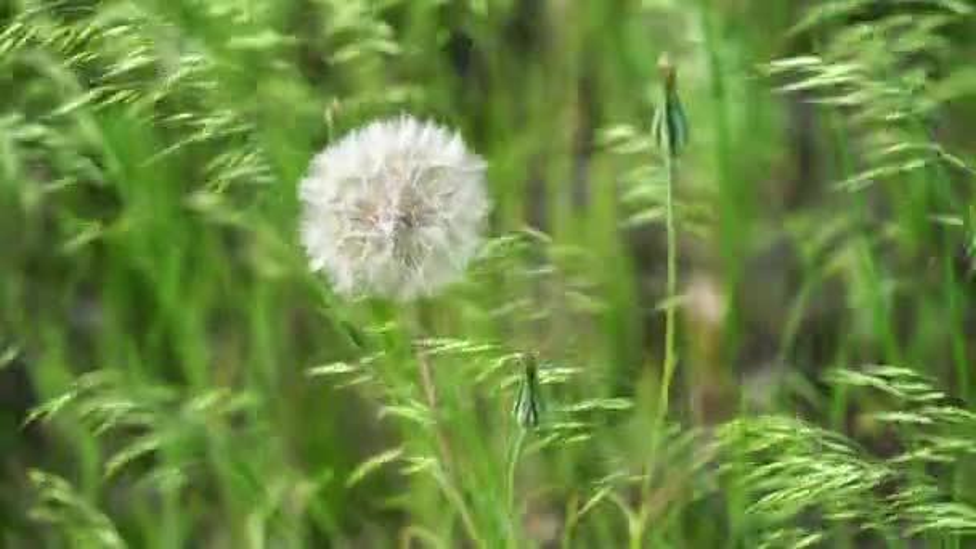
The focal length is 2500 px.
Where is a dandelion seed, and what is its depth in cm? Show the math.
Location: (394, 209)
Edges: (309, 256), (482, 161)
Span in pixels = √((482 − 309)² + (256 − 161)²) = 197 px
Physical span ≈ 5.2 cm
Depth = focal length × physical span ÷ span in pixels = 2500 × 5.2 ÷ 197 = 66.0 cm
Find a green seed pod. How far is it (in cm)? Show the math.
Location: (670, 113)
Edges: (665, 53), (673, 154)
Span in pixels = √((673 − 665)² + (154 − 53)²) = 101 px
Physical span ≈ 2.4 cm
Depth = focal length × physical span ÷ span in pixels = 2500 × 2.4 ÷ 101 = 59.4 cm
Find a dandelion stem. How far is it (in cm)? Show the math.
Location: (670, 288)
Edges: (660, 422), (670, 146)
Span in pixels = √((670 − 660)² + (422 − 146)²) = 276 px
Physical span ≈ 6.8 cm
Depth = focal length × physical span ÷ span in pixels = 2500 × 6.8 ÷ 276 = 61.6 cm
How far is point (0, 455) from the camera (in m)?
0.828
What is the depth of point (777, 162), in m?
0.831
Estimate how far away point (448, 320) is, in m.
0.764
